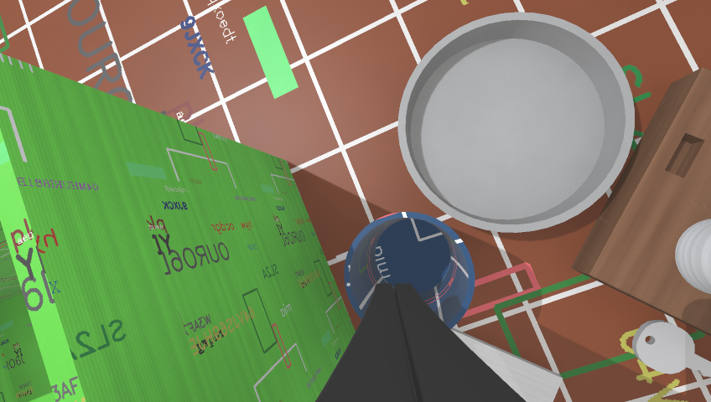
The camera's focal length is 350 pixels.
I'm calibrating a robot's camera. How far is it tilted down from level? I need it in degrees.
79
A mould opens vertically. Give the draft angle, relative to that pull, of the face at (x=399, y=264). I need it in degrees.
90
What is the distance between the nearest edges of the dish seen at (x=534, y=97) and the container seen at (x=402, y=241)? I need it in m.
0.005
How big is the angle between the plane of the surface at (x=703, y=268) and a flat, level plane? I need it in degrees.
90
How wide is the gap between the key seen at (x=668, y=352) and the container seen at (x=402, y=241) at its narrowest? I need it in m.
0.088
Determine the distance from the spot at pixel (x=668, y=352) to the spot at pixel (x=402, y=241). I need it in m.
0.129
